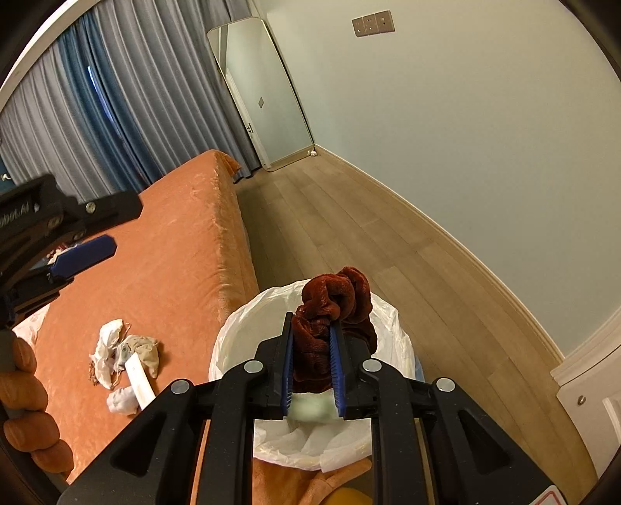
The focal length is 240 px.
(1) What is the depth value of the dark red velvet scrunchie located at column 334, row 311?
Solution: About 11.1 centimeters
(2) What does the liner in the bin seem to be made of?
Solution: thin plastic
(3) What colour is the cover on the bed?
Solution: orange
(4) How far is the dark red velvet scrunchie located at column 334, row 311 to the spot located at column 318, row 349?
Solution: About 2.0 centimeters
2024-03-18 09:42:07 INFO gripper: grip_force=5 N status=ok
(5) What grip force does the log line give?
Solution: 5 N
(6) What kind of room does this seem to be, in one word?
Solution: bedroom
